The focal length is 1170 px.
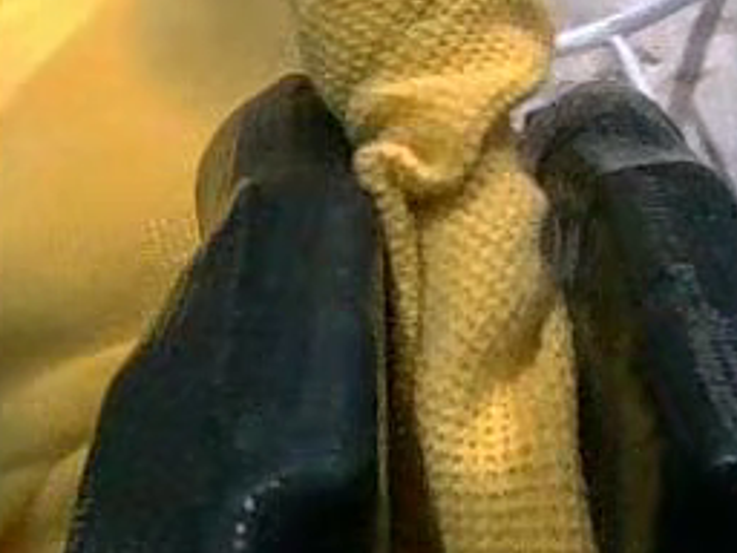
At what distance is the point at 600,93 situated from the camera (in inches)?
3.33

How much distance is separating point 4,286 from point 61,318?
1.2 cm

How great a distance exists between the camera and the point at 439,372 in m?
0.070

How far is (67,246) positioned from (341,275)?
0.197ft

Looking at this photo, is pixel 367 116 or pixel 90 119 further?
pixel 90 119

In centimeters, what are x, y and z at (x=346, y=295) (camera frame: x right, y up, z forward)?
(-0.1, -0.1, 6.5)

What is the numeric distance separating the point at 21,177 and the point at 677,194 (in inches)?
2.92

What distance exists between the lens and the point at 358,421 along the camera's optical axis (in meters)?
0.060

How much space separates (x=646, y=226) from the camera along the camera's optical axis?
7.0cm

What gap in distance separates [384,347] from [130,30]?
0.224ft

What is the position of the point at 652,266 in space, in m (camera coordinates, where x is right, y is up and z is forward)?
(0.016, 0.001, 0.067)

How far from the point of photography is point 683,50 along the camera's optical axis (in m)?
1.234

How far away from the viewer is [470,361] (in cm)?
7.0

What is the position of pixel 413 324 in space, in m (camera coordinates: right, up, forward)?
(0.003, -0.003, 0.071)

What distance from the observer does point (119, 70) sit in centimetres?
12.2

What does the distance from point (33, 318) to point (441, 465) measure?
0.065m

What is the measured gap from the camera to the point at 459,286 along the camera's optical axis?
7.1 centimetres

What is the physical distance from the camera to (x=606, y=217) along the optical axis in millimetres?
72

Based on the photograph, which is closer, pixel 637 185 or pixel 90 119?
pixel 637 185

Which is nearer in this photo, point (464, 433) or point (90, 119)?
point (464, 433)
